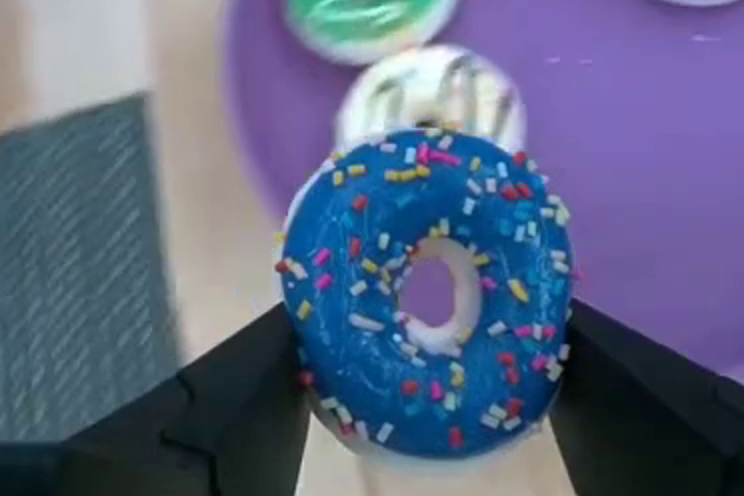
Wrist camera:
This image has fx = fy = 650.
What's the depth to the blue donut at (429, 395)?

7.8 cm

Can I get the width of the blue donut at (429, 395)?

3.7 cm

